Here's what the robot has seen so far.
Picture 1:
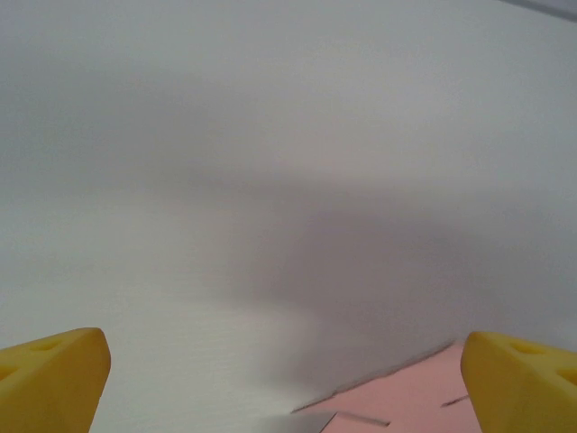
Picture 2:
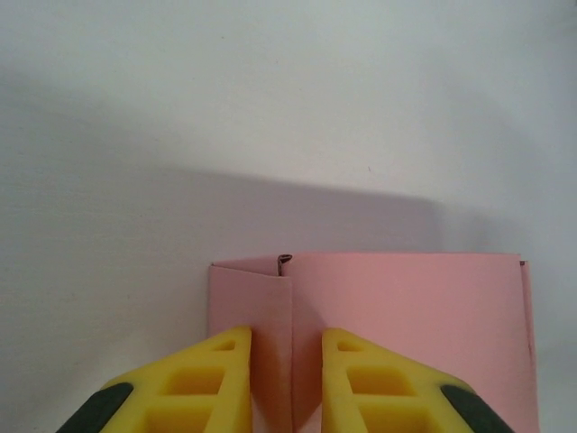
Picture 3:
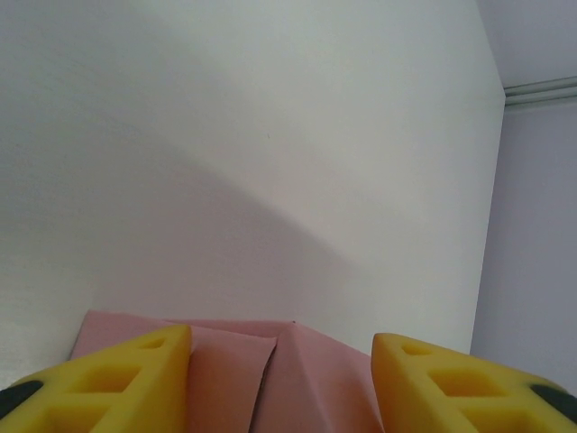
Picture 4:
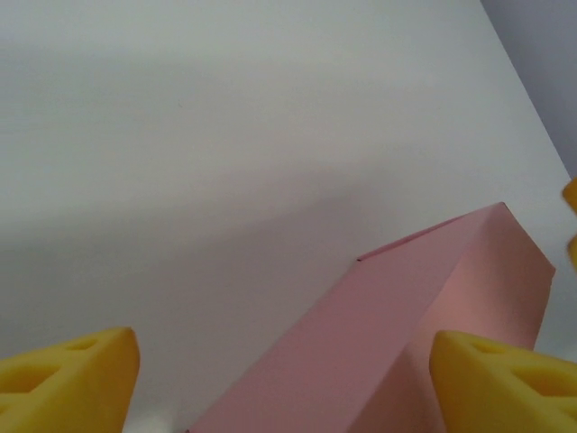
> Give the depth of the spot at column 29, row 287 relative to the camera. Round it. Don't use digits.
fourteen centimetres
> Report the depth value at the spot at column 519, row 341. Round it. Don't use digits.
fourteen centimetres
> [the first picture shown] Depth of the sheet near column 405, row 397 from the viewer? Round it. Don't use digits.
thirty centimetres
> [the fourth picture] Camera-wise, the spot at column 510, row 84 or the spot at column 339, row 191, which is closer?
the spot at column 339, row 191
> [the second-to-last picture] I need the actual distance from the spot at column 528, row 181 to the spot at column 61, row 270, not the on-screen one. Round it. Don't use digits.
seventy-seven centimetres
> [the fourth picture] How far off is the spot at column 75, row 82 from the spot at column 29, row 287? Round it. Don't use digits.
ten centimetres
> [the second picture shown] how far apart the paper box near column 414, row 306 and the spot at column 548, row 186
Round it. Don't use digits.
forty-one centimetres
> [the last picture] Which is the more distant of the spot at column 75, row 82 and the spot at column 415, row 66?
the spot at column 415, row 66
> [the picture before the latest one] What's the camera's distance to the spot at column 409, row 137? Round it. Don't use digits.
thirty-six centimetres
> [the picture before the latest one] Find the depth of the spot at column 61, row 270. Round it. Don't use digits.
thirteen centimetres
